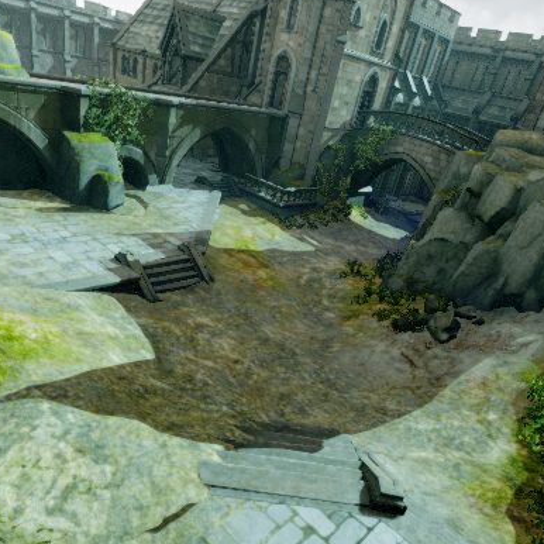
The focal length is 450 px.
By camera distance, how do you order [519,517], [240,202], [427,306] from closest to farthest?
[519,517]
[427,306]
[240,202]

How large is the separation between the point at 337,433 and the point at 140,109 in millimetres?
20052

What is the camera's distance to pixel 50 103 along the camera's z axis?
842 inches

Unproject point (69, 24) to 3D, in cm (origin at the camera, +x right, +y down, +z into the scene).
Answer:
(-2363, -2835, 5502)

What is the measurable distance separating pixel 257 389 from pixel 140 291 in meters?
6.24

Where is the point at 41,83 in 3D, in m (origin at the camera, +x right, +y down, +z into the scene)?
(-10.27, -8.23, 20.69)

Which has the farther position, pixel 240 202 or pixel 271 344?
pixel 240 202

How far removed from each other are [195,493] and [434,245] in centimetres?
1711

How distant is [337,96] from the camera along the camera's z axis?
32.6m

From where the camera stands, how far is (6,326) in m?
10.7

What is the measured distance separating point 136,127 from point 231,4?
19840 millimetres

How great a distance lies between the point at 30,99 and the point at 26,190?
4250mm

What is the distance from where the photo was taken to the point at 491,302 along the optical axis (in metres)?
17.4

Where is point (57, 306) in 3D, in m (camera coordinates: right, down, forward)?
(-6.39, 1.07, 13.10)

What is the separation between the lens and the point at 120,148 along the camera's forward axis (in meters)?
24.6

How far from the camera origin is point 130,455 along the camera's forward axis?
8453mm

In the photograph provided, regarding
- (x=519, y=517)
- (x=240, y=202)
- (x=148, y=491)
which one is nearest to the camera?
(x=148, y=491)

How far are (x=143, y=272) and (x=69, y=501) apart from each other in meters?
10.6

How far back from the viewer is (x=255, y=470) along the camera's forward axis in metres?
9.08

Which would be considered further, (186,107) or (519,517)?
(186,107)

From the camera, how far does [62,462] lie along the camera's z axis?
7719 millimetres

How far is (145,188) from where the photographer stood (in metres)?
26.6

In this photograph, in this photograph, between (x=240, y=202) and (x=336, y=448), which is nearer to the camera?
(x=336, y=448)
